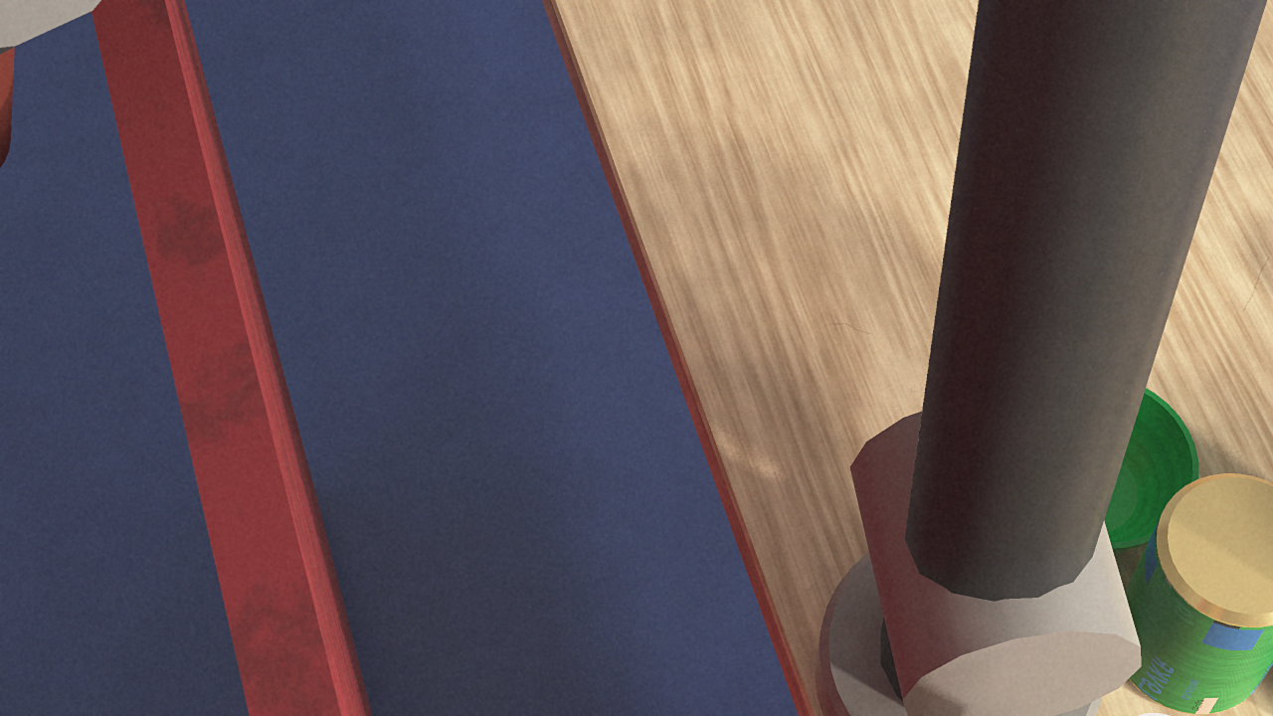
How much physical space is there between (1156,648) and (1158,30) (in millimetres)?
496

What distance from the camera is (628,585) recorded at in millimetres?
1862

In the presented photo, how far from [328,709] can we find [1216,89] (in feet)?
0.95

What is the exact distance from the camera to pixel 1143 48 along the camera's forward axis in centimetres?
56.9

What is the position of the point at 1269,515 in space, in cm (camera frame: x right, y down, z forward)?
(27.7, 6.9, 96.5)

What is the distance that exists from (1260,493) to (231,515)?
58.0 cm

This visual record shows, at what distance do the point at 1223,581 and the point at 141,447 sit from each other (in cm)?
119.6

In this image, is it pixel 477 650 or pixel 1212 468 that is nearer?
pixel 1212 468

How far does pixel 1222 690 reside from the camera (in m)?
1.00

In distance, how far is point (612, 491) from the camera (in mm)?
1907

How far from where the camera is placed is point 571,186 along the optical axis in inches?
81.55

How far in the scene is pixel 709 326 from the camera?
1142 millimetres

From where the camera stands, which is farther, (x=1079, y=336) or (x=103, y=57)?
(x=1079, y=336)

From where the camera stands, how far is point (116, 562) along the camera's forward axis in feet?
6.14

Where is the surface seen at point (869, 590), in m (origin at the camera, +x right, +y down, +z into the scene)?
(0.109, 0.108, 1.028)

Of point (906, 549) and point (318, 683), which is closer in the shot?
point (318, 683)

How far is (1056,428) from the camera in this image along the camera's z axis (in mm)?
748

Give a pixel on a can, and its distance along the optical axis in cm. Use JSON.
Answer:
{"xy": [1206, 596], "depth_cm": 94.5}
